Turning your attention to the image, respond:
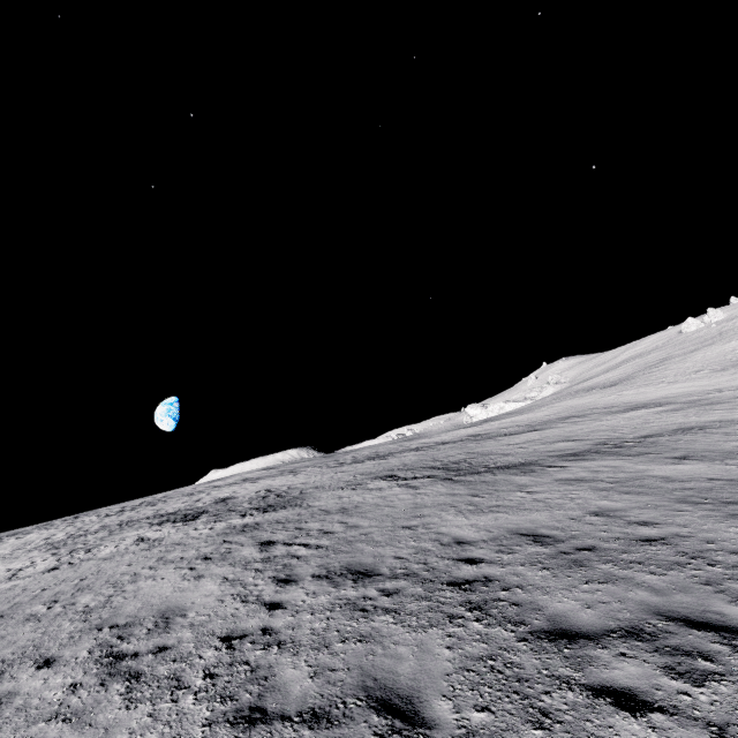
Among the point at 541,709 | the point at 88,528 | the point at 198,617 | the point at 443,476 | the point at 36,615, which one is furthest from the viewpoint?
the point at 88,528

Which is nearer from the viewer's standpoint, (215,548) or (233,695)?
(233,695)

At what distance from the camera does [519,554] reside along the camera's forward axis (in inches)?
309

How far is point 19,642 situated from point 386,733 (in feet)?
29.9

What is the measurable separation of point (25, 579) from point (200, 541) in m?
7.86

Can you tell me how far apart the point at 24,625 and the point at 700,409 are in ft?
111

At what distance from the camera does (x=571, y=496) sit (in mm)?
11391

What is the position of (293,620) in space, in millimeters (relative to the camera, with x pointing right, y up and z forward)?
(-1351, -4508, 6602)

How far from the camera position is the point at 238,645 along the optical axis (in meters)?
6.14

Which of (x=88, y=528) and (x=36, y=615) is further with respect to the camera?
(x=88, y=528)

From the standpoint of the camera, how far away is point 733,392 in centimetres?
2734

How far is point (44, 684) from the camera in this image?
6066 millimetres

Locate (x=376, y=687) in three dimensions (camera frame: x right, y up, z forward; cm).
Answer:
(9, -396, 459)

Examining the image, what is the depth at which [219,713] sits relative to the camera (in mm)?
4641

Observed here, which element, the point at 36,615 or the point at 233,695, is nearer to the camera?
the point at 233,695

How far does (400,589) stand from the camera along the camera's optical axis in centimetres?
709

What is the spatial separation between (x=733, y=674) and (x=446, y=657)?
10.1ft

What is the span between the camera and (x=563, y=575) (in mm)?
6609

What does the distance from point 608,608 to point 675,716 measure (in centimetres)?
198

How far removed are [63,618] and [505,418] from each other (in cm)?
4852

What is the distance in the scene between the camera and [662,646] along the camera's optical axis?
4.51 metres

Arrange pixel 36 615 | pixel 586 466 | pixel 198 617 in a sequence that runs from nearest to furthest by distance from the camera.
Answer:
pixel 198 617
pixel 36 615
pixel 586 466

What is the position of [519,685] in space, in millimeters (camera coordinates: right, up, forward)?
(1735, -3649, 4254)
